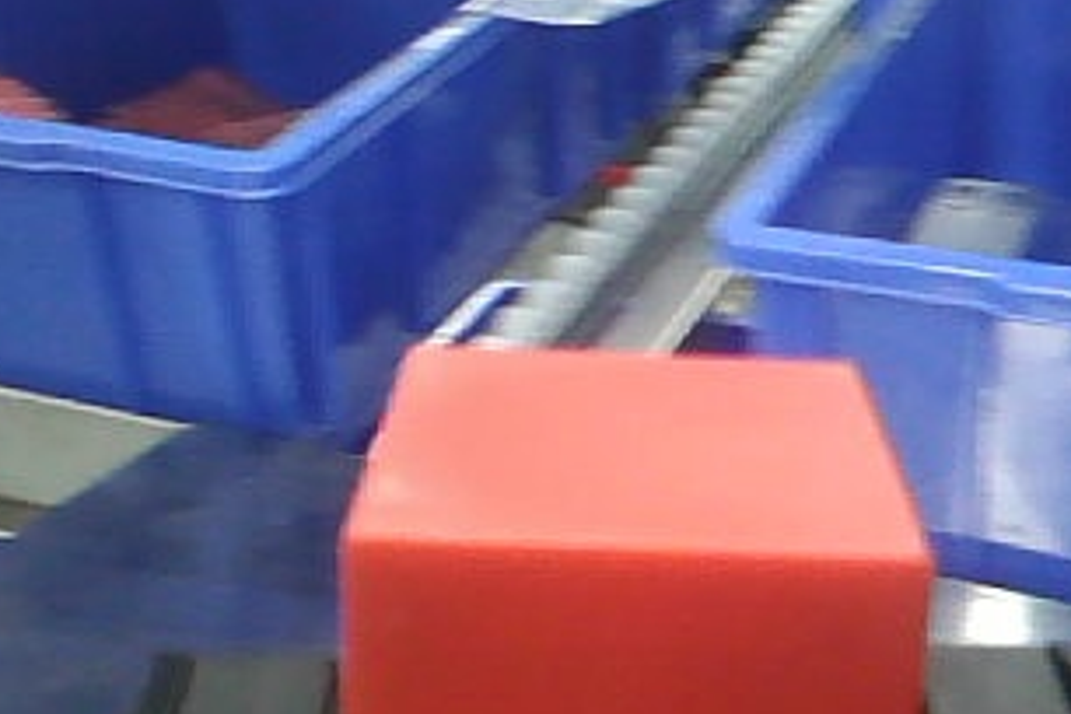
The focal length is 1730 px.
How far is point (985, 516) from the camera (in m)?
0.686
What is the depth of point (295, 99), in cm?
124.6
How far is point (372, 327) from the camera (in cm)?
86.2
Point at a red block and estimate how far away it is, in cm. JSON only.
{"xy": [635, 575], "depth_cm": 9.7}
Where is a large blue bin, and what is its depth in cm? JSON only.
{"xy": [176, 278], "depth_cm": 79.5}
